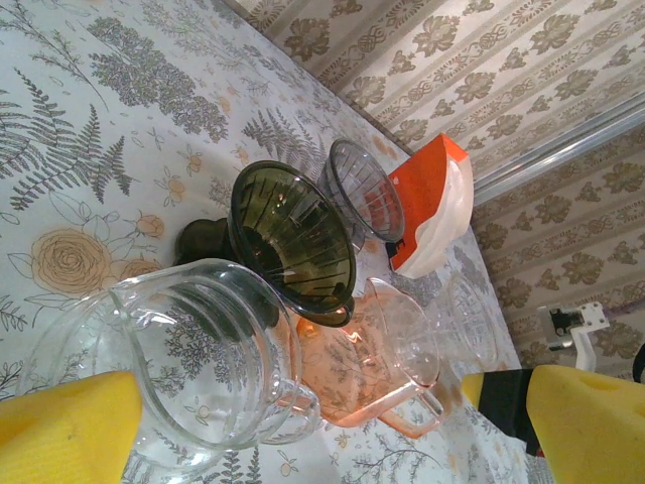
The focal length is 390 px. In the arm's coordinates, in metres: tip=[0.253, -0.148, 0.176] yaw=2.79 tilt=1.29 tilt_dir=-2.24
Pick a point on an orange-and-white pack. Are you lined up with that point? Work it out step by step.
Orange-and-white pack: at (433, 207)
Where the gripper would land, going straight down: (71, 474)
Offset right in the image ≈ 0.256 m
Offset up in the image ≈ 0.295 m
Image right, in the arm's axes = (cos(yaw), sin(yaw)) = (cos(2.79), sin(2.79)) = (-0.939, 0.344)
Image up, in the arm's axes = (-sin(yaw), cos(yaw)) = (-0.344, -0.939)
Move = offset right * image right + offset up * image up = 0.256 * (-0.939, 0.344) + 0.295 * (-0.344, -0.939) = (-0.342, -0.189) m
Target = tip + move = (0.253, -0.148) + (-0.342, -0.189) = (-0.089, -0.337) m
Length of the move = sqrt((-0.342)^2 + (-0.189)^2) = 0.391 m
Lined up (within 0.02 m)? 0.391 >= 0.02, so no
